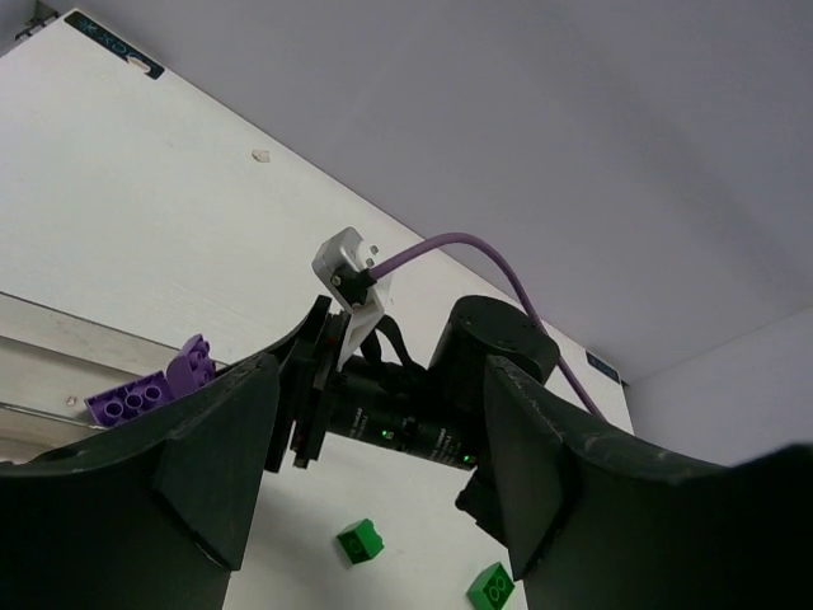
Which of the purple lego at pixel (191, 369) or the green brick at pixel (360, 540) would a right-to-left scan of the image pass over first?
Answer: the green brick
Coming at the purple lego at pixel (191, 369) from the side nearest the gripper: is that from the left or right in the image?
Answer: right
